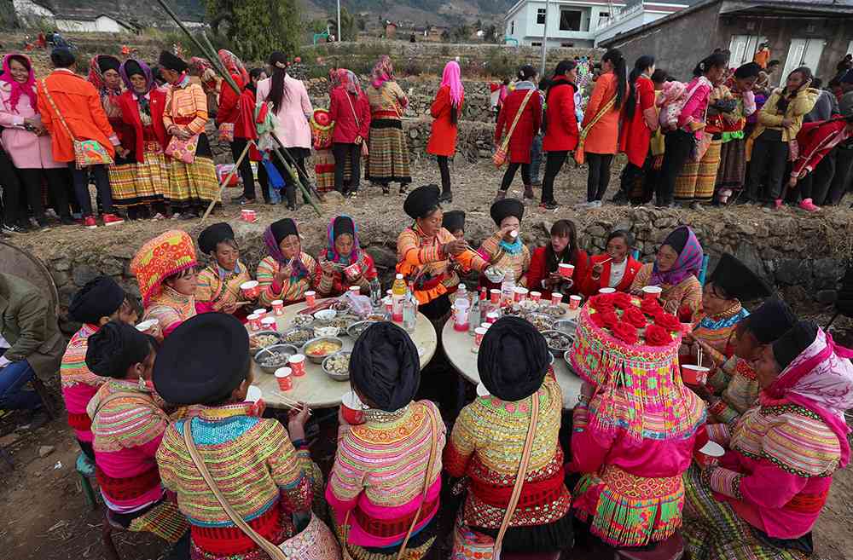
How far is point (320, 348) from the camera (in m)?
2.966
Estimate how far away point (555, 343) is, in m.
3.018
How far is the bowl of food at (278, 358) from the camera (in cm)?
285.2
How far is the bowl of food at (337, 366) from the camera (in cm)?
273.2
